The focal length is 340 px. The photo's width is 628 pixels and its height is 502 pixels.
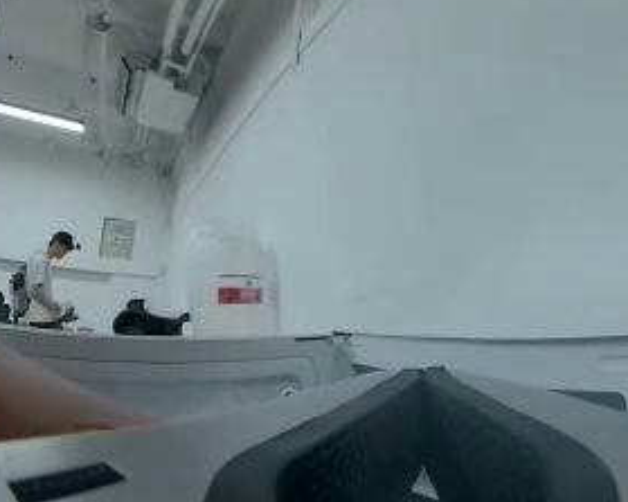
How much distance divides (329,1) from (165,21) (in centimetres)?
209.1

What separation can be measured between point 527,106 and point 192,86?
3135 mm

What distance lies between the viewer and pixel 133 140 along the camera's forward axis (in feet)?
14.65

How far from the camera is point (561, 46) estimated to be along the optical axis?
39.1 cm

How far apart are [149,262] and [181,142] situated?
65.44 inches

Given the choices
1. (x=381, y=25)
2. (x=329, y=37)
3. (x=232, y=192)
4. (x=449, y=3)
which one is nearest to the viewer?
(x=449, y=3)

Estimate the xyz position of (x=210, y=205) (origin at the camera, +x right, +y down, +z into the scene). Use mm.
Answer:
(-771, -317, 2621)

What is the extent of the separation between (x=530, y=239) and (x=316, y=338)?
353mm

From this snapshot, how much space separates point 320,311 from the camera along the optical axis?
41.44 inches

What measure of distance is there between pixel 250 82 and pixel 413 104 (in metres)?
1.63

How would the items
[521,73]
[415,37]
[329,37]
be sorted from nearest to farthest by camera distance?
[521,73]
[415,37]
[329,37]

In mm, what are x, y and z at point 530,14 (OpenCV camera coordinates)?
(367, -437, 442)

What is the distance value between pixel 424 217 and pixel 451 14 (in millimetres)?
486

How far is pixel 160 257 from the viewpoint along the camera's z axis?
4973mm

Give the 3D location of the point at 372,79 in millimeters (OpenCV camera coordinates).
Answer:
(143, -484, 890)

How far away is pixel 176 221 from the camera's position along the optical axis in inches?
166.02

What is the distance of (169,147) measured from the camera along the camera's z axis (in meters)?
4.59

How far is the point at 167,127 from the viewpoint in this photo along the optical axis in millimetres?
3445

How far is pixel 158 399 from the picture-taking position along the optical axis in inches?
12.99

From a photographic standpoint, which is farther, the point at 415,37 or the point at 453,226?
the point at 415,37

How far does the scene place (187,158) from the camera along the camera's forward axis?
3861mm

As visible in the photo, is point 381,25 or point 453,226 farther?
point 381,25
